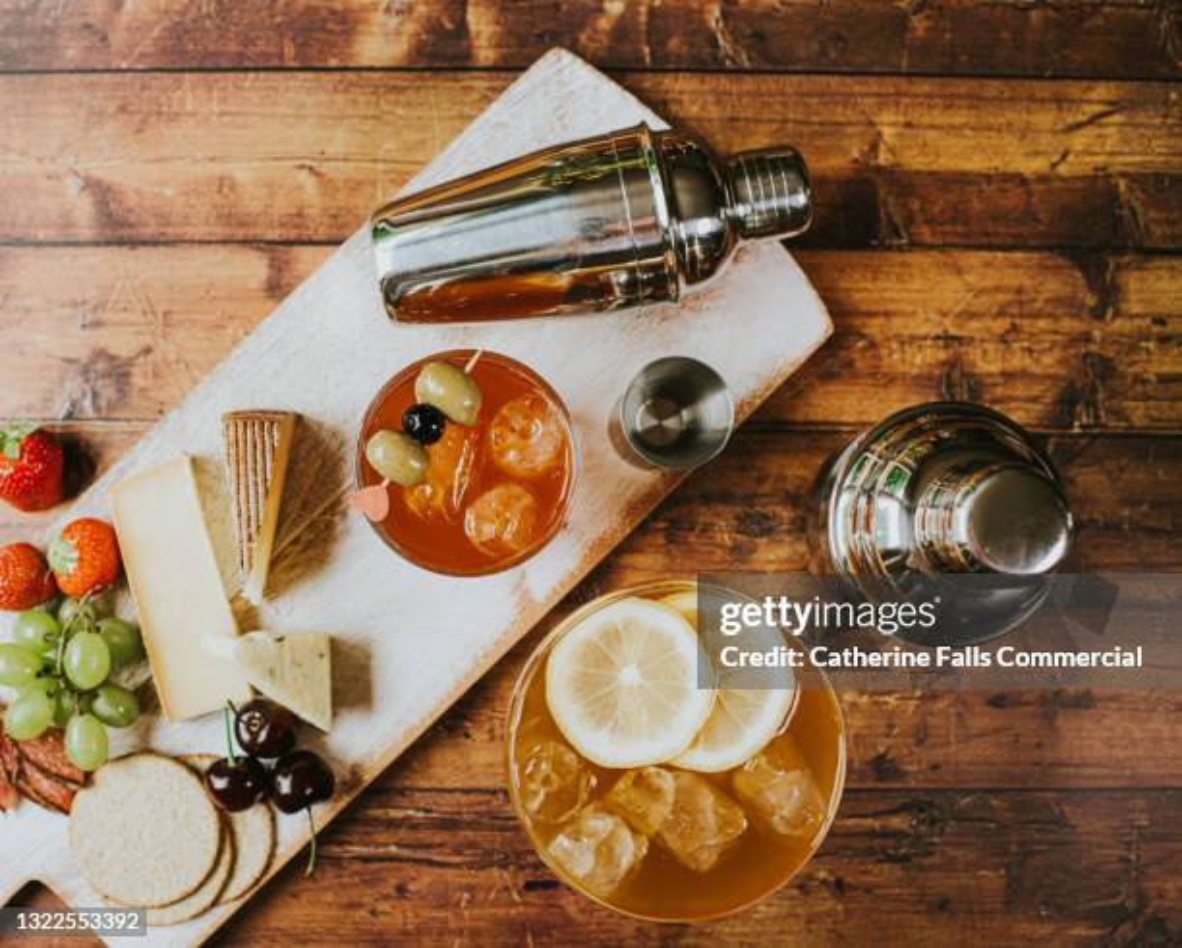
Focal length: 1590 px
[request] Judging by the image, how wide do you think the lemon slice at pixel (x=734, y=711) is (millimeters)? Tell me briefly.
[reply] 54 millimetres or so.
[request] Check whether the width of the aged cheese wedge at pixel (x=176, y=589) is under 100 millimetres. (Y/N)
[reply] Y
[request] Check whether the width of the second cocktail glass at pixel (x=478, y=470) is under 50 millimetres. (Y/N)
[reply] N
